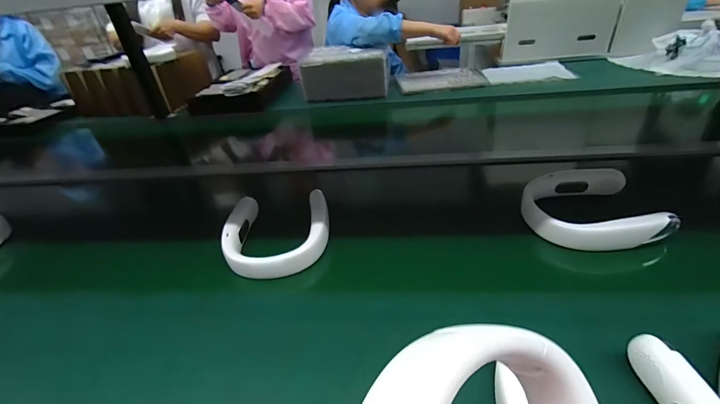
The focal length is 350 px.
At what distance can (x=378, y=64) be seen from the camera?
4.103 ft

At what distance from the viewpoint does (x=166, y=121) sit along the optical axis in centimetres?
135.6

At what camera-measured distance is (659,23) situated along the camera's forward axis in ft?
4.32

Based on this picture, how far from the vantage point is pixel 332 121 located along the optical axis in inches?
55.82

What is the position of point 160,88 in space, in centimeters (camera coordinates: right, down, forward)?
(-79.4, -45.1, 137.1)

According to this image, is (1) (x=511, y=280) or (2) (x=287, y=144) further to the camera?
(2) (x=287, y=144)

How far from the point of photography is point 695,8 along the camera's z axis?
152.9cm

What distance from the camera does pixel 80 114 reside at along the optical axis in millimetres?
1533

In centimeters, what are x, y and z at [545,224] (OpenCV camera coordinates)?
(31.1, 3.8, 57.8)

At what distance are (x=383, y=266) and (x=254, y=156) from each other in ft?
4.82

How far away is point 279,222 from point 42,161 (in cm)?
119.7

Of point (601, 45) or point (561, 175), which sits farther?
point (601, 45)

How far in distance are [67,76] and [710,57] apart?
97.84 inches

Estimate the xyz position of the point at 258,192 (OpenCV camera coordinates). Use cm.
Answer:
(-64.0, -5.8, 217.0)

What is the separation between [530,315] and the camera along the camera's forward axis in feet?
1.53

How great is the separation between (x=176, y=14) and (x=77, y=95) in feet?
1.90

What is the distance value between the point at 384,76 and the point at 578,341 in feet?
3.52

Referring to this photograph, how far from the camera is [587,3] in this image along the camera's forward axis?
4.474 feet

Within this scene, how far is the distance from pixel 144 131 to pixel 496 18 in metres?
2.08

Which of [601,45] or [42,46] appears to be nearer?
[601,45]

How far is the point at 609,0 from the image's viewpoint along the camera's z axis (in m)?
1.34

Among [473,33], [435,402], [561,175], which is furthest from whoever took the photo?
[473,33]

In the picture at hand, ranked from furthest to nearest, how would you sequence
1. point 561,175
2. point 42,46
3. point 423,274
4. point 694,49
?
1. point 42,46
2. point 694,49
3. point 561,175
4. point 423,274
